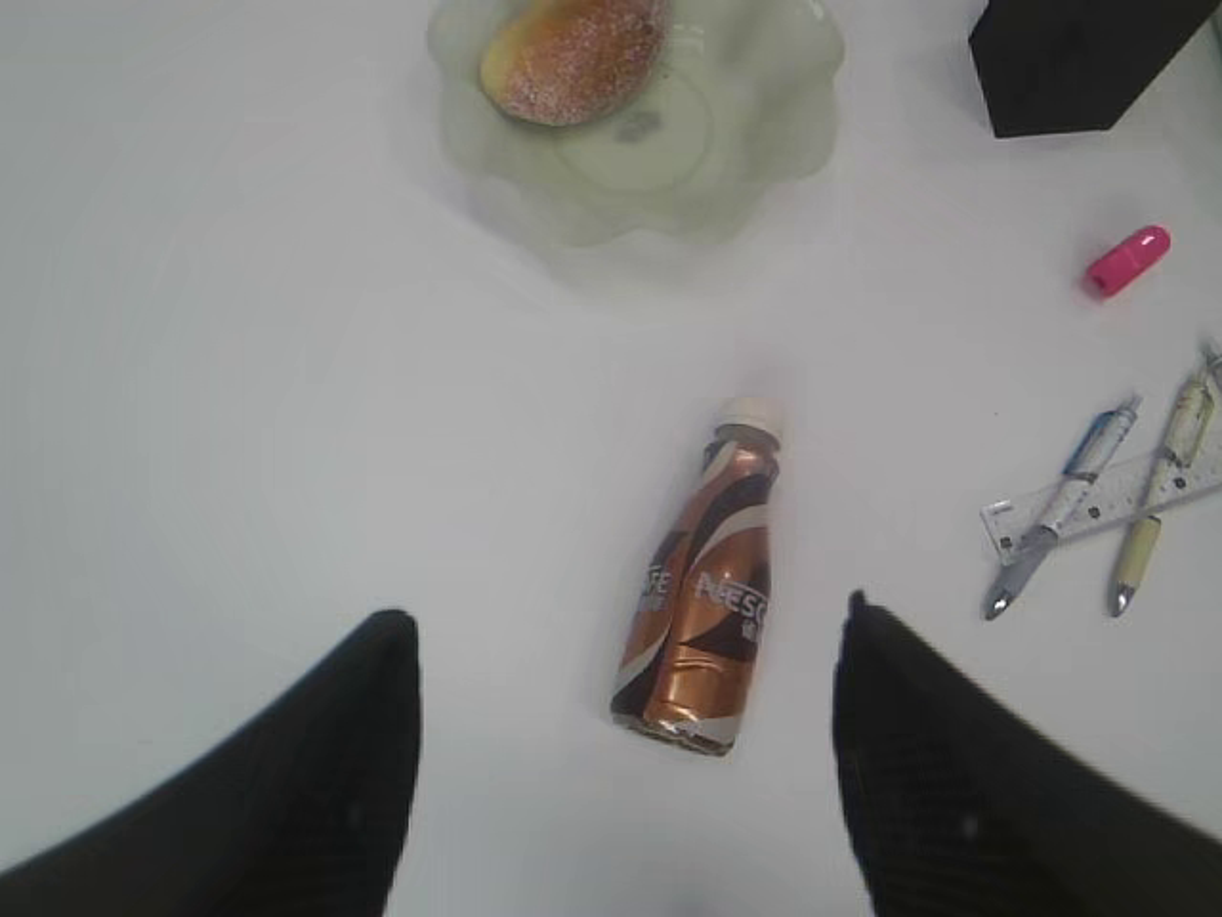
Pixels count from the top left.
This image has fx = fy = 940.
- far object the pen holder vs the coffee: the pen holder
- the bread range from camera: 486 mm
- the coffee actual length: 161 mm
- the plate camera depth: 513 mm
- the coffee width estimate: 54 mm
